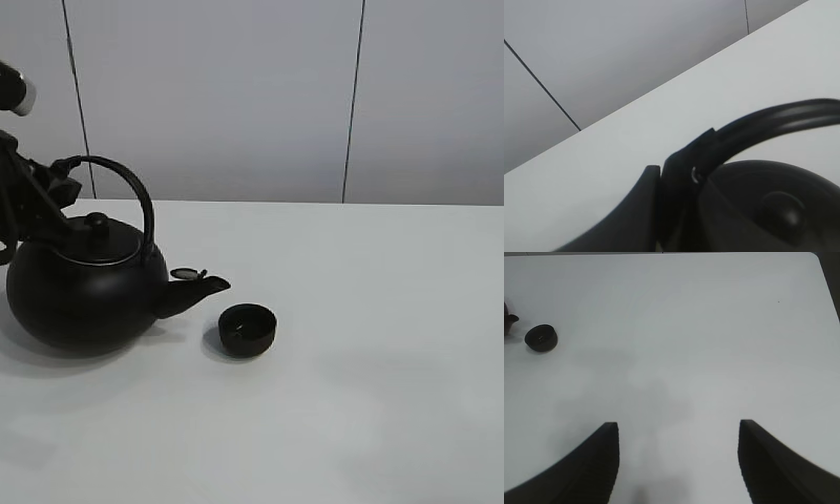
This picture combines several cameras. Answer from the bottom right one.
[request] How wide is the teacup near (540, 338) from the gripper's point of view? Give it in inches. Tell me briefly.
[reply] Close to 1.6 inches.
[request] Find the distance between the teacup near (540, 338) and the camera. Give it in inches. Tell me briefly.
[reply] Somewhere near 17.5 inches.
